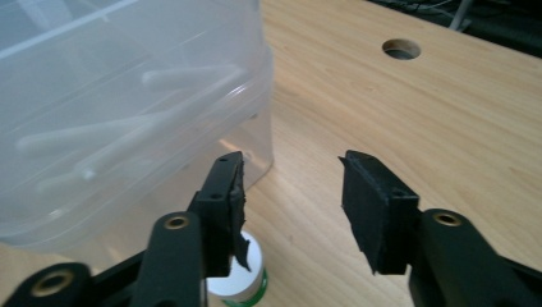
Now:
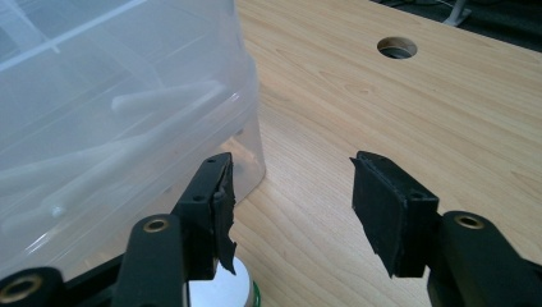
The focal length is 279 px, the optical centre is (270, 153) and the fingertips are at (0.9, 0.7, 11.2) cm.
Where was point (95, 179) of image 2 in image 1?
[123, 149]
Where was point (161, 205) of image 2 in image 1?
[180, 178]
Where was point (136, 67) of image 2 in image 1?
[166, 45]
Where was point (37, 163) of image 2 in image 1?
[74, 128]
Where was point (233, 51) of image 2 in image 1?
[253, 38]
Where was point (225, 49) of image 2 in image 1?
[246, 35]
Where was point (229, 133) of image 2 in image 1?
[244, 116]
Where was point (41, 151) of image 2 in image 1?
[78, 117]
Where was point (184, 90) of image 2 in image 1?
[207, 70]
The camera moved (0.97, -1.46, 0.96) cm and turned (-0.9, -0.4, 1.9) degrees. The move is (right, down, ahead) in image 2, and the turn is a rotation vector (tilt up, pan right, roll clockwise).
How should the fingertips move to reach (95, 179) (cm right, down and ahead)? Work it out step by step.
Same point in image 1: (123, 149)
Lens distortion: small
With the camera's turn undone = (123, 149) rotated by (0.9, 0.4, -1.9) degrees = (125, 149)
Shift in x = 125 - 95 = 30 px
Pixels from centre = 125 - 270 = -145 px
Depth = (focal length × move right - pixels from centre × move ahead) / shift = (279 × 0.97 - (-145) × 0.96) / 30 = (270.63 - (-139.2)) / 30 = 409.83 / 30 = 13.7 cm
Right of the camera = (x - centre x) × depth / focal length = (95 - 270) × 13.7 / 279 = -8.6 cm
Down from the camera = (y - centre y) × depth / focal length = (179 - 153) × 13.7 / 279 = 1.3 cm
Offset = (right, down, depth) - fingertips = (-8.6, 1.3, 13.7) - (0.9, 0.7, 11.2) = (-9.5, 0.6, 2.5) cm
Between the fingers? no
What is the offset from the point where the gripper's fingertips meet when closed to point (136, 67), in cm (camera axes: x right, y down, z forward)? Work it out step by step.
Same point in image 1: (166, 45)
Lens distortion: small
With the camera's turn undone = (166, 45) rotated by (0.9, 0.4, -1.9) degrees = (164, 44)
Shift in x = 164 - 136 = 28 px
Pixels from centre = 164 - 270 = -106 px
Depth = (focal length × move right - pixels from centre × move ahead) / shift = (279 × 0.97 - (-106) × 0.96) / 28 = (270.63 - (-101.76)) / 28 = 372.39 / 28 = 13.3 cm
Right of the camera ≈ -6.5 cm
Down from the camera ≈ -4.2 cm
Offset = (right, down, depth) - fingertips = (-6.5, -4.2, 13.3) - (0.9, 0.7, 11.2) = (-7.4, -4.9, 2.1) cm
Between the fingers? no
